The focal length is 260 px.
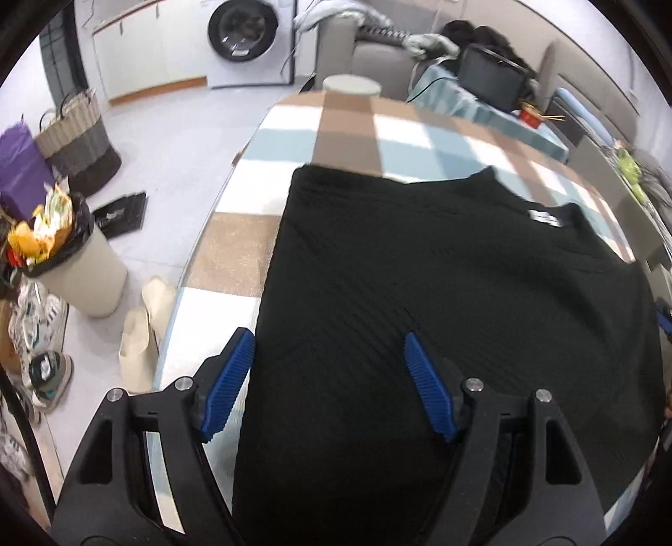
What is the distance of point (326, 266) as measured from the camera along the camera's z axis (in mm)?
159

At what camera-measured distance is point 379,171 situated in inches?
9.87

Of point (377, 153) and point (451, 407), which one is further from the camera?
point (377, 153)

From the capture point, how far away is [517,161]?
33.1cm

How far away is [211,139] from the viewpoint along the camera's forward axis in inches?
47.09

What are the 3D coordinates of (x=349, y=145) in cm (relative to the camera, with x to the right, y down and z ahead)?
(2.5, -13.6, 27.4)

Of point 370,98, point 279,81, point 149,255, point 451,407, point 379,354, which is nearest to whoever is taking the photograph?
point 451,407

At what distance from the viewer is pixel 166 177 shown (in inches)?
39.93

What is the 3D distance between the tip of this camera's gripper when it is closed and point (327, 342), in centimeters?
0.6

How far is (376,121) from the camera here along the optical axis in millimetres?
317

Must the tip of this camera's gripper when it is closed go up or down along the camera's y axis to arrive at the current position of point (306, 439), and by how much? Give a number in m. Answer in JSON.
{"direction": "down", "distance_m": 0.047}

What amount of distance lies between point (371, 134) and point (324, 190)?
15.7cm

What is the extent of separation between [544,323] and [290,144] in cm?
30.0

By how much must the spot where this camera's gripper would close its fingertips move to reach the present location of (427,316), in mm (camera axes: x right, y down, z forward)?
(60, -5, 14)

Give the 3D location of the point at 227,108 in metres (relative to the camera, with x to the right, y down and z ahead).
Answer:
(-0.668, -1.044, 1.415)

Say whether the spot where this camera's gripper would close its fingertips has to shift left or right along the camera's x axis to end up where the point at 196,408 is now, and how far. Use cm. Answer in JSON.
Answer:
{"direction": "left", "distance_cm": 4.1}

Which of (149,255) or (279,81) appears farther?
(279,81)

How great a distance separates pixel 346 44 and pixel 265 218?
5.185 feet

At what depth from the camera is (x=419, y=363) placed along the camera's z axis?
0.10 metres

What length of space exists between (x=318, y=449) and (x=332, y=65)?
5.758 ft

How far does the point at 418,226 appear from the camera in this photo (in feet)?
0.60

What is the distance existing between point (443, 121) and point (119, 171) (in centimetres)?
156.8

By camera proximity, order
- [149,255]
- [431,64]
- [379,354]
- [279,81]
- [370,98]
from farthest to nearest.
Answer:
[279,81], [431,64], [149,255], [370,98], [379,354]

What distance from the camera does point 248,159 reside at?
0.24 meters

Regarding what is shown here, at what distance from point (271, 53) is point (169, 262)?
164.7cm

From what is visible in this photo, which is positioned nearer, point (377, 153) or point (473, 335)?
point (473, 335)

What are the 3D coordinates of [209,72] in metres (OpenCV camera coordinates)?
(-0.962, -1.570, 1.528)
